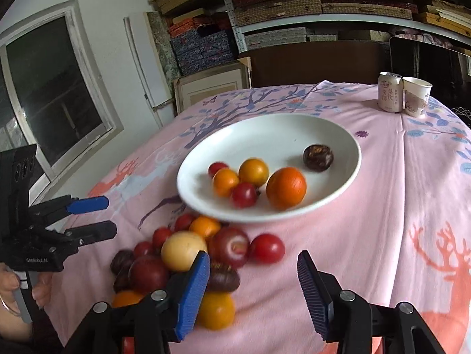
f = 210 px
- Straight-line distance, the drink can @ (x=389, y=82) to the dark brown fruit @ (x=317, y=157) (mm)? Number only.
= 305
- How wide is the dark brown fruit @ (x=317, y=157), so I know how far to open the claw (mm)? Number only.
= 41
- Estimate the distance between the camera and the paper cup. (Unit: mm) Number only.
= 293
